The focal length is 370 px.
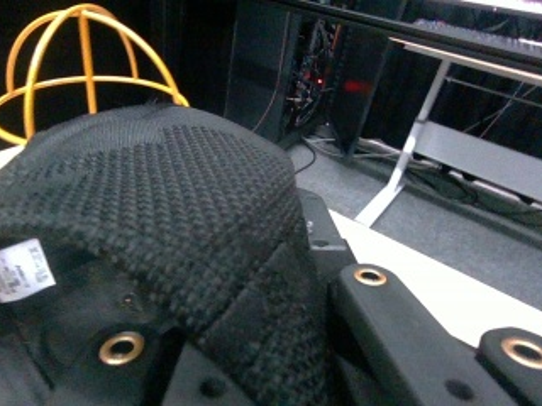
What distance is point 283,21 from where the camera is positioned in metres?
1.354

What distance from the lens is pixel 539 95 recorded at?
1.519m

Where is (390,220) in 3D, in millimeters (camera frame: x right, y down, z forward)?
(523, 79, 1658)

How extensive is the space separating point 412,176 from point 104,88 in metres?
1.562

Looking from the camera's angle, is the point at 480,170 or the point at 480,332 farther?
the point at 480,170

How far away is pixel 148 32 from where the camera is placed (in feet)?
4.764

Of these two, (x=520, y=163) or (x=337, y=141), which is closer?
(x=520, y=163)

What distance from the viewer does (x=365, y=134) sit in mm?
2230

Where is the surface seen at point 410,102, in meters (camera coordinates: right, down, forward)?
(0.744, -0.540, 2.018)

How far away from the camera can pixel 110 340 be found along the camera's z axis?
0.061 metres

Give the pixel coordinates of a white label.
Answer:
(16, 269)

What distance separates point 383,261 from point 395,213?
4.259ft

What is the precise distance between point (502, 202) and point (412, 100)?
26.91 inches

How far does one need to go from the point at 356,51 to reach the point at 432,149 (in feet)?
1.991

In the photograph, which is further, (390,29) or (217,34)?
(217,34)

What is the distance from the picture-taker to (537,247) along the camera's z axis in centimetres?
168.6

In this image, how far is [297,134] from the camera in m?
2.051

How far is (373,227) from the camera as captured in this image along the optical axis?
1.596 metres
